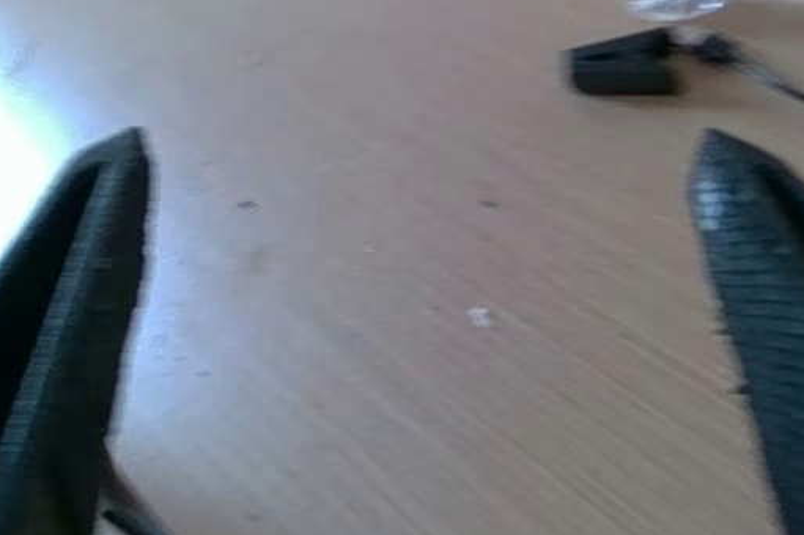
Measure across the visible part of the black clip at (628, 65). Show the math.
True span ≈ 5.0 cm
Opposite edges: (568, 73), (670, 61)
Span in pixels = sqrt((670 - 568)^2 + (73 - 61)^2) = 103 px
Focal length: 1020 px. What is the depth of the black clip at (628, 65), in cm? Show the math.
Distance = focal length * true span / span in pixels = 1020 * 5.0 / 103 = 49.5 cm
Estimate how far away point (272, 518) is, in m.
0.484
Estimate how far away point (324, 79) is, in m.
0.626
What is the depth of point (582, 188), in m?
0.500
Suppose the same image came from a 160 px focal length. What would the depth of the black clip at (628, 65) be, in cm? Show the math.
Distance = focal length * true span / span in pixels = 160 * 5.0 / 103 = 7.8 cm
